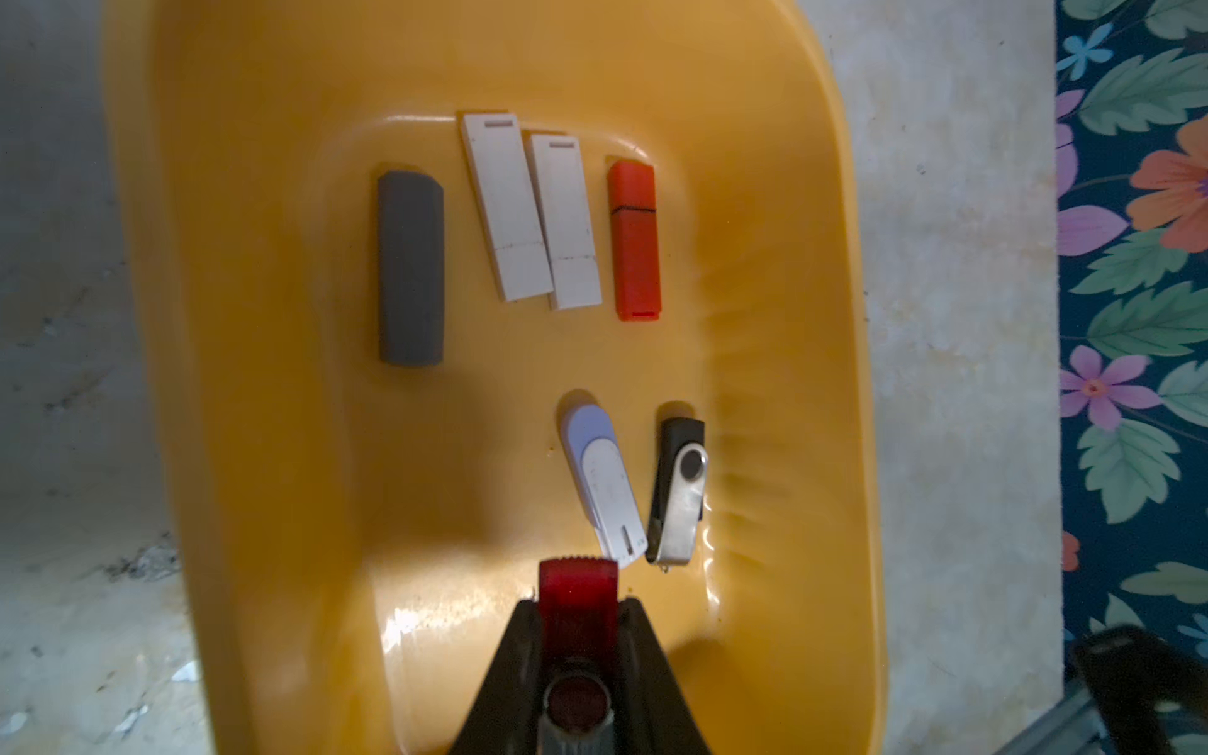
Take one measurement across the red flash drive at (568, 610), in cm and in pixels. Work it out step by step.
Actual size ≈ 1.5 cm
Opposite edges: (538, 609), (616, 612)
Apparent size = √((616 − 538)² + (612 − 609)²) = 78 px
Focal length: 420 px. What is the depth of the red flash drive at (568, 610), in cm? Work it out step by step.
Depth = focal length × actual size / apparent size = 420 × 1.5 / 78 = 8.1 cm
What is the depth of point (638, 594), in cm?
17.0
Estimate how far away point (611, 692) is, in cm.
7.8
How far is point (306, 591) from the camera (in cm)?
10.0
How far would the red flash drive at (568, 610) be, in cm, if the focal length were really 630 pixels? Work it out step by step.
Depth = focal length × actual size / apparent size = 630 × 1.5 / 78 = 12.1 cm
